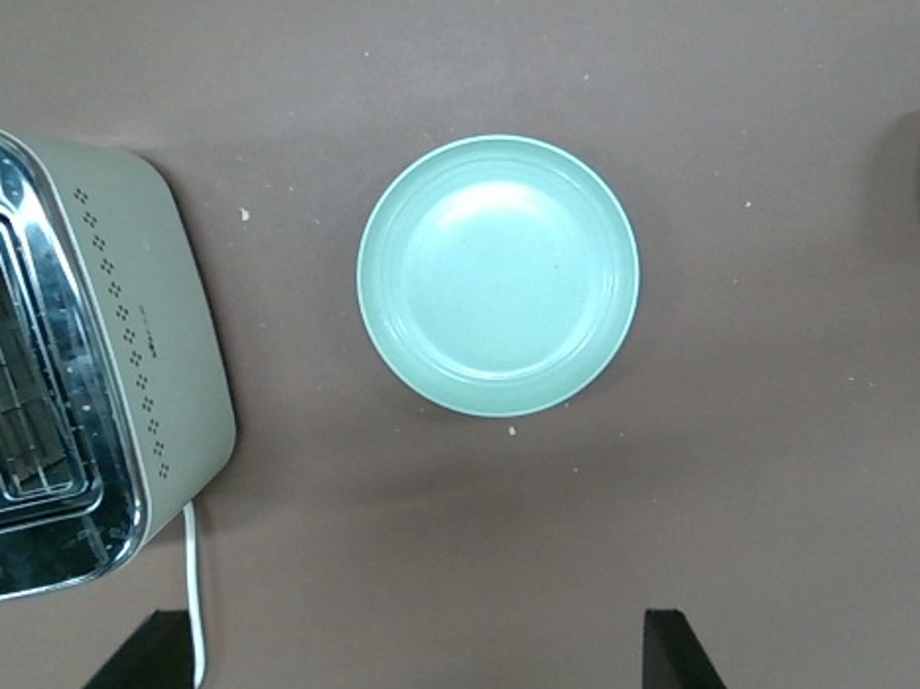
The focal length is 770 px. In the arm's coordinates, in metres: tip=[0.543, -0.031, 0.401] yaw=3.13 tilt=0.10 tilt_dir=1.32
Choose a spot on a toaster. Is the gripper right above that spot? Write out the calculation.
Toaster: at (40, 254)
Where the gripper would land: (467, 322)
Error right in the picture ≈ -0.208 m
Error up in the picture ≈ 0.067 m
Picture right, in the arm's axes = (cos(yaw), sin(yaw)) = (cos(3.13), sin(3.13)) = (-1.000, 0.012)
Picture up, in the arm's axes = (-sin(yaw), cos(yaw)) = (-0.012, -1.000)
Move = error right × picture right + error up × picture up = -0.208 × (-1.000, 0.012) + 0.067 × (-0.012, -1.000) = (0.207, -0.069) m
New position = tip + move = (0.543, -0.031) + (0.207, -0.069) = (0.750, -0.100) m
Length of the move = √(0.207² + (-0.069)²) = 0.218 m
Lined up (within 0.02 m)? 0.218 ≥ 0.02, so no
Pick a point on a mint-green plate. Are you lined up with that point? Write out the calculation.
Mint-green plate: at (499, 250)
Where the gripper would land: (467, 322)
Error right in the picture ≈ 0.023 m
Error up in the picture ≈ 0.052 m
Picture right, in the arm's axes = (cos(yaw), sin(yaw)) = (cos(3.13), sin(3.13)) = (-1.000, 0.012)
Picture up, in the arm's axes = (-sin(yaw), cos(yaw)) = (-0.012, -1.000)
Move = error right × picture right + error up × picture up = 0.023 × (-1.000, 0.012) + 0.052 × (-0.012, -1.000) = (-0.024, -0.052) m
New position = tip + move = (0.543, -0.031) + (-0.024, -0.052) = (0.519, -0.083) m
Length of the move = √((-0.024)² + (-0.052)²) = 0.057 m
Lined up (within 0.02 m)? 0.057 ≥ 0.02, so no
